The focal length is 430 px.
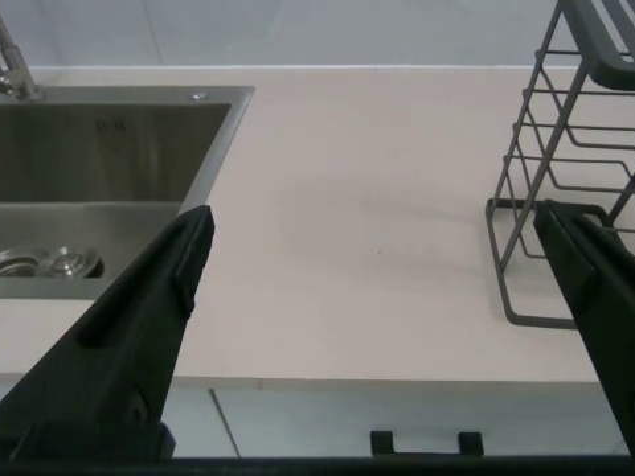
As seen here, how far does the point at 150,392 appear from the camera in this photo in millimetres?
89

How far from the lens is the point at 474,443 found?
38.3 cm

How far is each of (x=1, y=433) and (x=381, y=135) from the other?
0.52 m

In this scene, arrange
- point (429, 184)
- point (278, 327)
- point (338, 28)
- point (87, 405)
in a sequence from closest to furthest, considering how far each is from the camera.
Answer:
point (87, 405), point (278, 327), point (429, 184), point (338, 28)

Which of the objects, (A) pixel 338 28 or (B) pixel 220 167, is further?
(A) pixel 338 28

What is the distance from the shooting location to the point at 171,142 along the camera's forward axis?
25.86 inches

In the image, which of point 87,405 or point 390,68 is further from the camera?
point 390,68

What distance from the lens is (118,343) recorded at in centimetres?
8.3

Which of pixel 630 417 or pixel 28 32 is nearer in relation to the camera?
pixel 630 417

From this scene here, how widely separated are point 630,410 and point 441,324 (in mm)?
253

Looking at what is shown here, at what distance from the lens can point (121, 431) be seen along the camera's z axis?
0.248 ft

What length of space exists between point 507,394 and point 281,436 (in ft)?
0.67

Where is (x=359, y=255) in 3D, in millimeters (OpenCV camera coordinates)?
(39, 16, 393)

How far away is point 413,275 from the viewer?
0.37 metres

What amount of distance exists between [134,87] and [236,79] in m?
0.15

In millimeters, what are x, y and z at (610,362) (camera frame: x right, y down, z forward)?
(65, 28, 91)

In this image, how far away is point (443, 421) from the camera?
1.170ft

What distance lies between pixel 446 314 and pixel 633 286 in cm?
25.8

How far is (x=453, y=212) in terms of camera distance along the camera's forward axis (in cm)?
43.1

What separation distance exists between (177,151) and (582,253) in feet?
2.09

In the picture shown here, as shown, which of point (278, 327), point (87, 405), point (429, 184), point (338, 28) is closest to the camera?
point (87, 405)

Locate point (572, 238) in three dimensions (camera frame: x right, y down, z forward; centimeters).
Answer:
(6.6, 0.0, 10.7)

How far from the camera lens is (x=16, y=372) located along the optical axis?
1.079 ft
